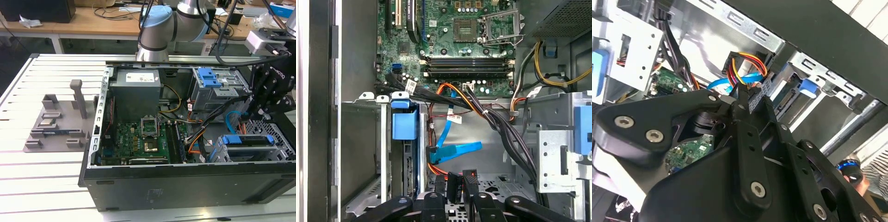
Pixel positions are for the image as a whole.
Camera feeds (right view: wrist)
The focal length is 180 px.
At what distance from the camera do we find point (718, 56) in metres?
0.317

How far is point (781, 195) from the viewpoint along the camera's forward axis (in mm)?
74

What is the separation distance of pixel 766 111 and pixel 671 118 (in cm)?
7.3

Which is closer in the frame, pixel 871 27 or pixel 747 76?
pixel 747 76

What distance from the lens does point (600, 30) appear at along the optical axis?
0.141 m

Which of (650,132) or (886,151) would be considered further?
(886,151)

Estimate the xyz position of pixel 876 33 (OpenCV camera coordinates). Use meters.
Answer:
(0.227, -0.126, 0.301)

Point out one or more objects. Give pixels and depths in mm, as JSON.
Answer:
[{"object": "disk", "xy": [790, 98], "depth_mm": 186}]

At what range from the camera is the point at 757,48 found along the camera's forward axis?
298mm

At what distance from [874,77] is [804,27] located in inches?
2.98

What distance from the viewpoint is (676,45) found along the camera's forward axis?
188 millimetres

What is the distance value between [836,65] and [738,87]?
3.18 inches

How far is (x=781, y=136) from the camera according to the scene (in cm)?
11.2

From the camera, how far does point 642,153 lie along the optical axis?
0.062 metres

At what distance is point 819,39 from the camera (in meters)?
0.136

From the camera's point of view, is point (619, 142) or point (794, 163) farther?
point (794, 163)

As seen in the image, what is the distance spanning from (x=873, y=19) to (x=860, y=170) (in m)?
0.316

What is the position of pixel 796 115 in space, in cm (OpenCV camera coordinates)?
(6.2, 0.6, 19.8)
